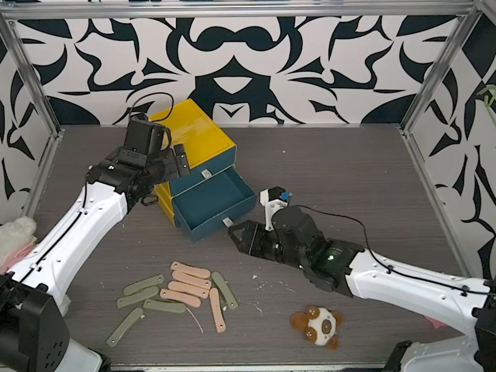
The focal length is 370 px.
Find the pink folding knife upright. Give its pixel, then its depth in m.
(219, 318), 0.844 m
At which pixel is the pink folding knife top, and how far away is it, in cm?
(188, 268), 91.5 cm
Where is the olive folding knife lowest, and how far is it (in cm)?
(129, 321), 84.0 cm
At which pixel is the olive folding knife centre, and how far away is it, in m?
(161, 305), 0.864 m
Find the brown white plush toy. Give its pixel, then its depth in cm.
(320, 325), 80.8 cm
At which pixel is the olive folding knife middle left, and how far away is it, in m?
(151, 292), 0.877 m
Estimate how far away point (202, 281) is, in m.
0.894
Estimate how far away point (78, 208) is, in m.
0.521
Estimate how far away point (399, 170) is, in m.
1.138
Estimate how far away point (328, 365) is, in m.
0.792
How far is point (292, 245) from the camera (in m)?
0.639
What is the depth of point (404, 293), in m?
0.515
